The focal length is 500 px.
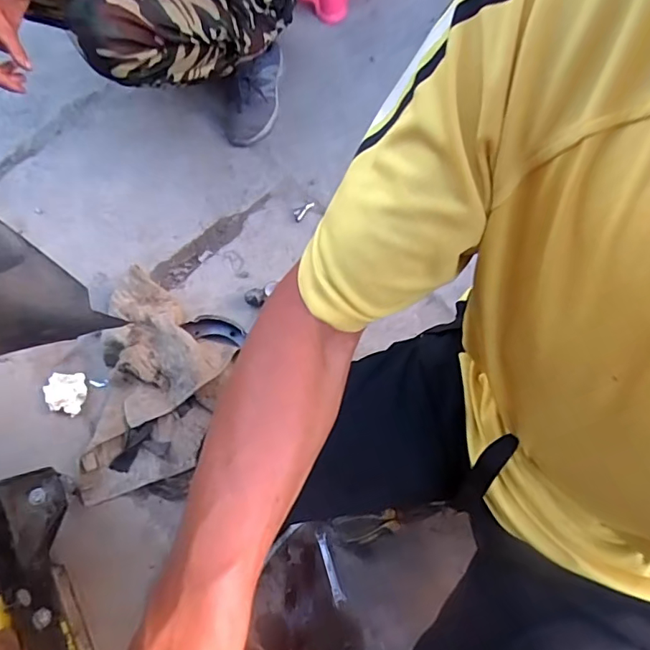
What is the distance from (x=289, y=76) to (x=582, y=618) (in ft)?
3.71

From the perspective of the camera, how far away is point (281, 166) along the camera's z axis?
108.9 centimetres

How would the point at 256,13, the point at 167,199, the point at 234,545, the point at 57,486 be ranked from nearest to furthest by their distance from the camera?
1. the point at 234,545
2. the point at 57,486
3. the point at 256,13
4. the point at 167,199

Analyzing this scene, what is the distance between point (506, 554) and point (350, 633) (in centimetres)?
35.4

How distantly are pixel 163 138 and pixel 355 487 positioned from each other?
916 millimetres

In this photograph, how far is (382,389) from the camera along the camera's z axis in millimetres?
592

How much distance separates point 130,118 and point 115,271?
1.292 ft

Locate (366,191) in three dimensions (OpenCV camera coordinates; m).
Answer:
(0.026, -0.082, 0.307)

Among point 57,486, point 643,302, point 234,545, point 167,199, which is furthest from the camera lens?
point 167,199

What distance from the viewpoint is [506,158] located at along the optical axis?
0.825 ft

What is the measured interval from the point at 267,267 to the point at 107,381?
0.37 metres

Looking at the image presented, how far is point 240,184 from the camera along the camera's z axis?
1079mm

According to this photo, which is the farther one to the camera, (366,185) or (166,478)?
(166,478)

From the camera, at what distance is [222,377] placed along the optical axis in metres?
0.89

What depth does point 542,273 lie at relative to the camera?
274mm

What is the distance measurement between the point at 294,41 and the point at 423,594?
1.16 metres

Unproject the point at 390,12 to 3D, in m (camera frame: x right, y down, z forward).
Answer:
(0.161, -0.766, 1.223)

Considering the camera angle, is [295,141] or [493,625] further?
[295,141]

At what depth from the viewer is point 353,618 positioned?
78.7 cm

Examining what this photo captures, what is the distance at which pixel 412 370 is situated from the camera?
59.2 centimetres

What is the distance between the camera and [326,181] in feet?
3.55

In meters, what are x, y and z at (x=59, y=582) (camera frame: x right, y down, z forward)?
(-0.421, 0.408, 0.789)
